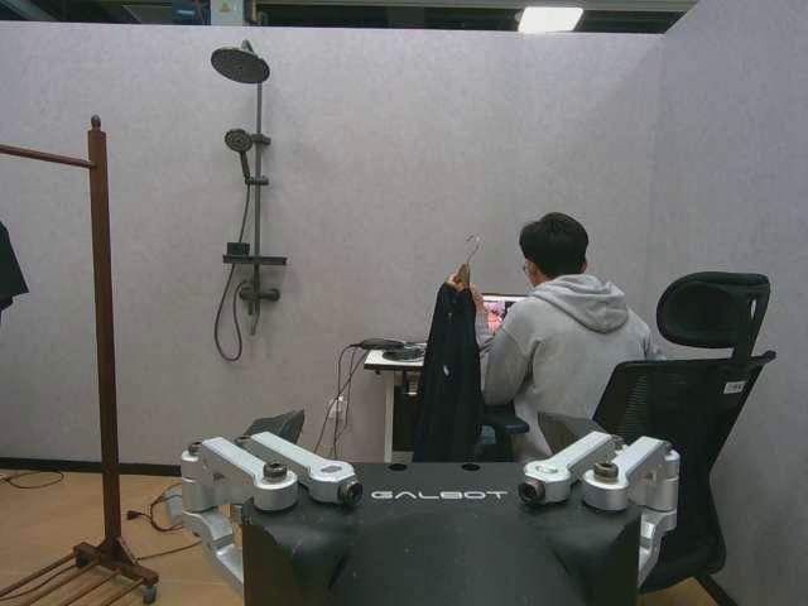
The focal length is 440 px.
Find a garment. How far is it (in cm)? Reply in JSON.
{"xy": [450, 380], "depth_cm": 128.8}
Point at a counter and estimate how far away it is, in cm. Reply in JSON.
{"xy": [378, 360], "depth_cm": 181.7}
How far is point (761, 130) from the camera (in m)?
1.425
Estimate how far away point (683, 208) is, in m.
1.857
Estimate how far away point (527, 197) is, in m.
2.177
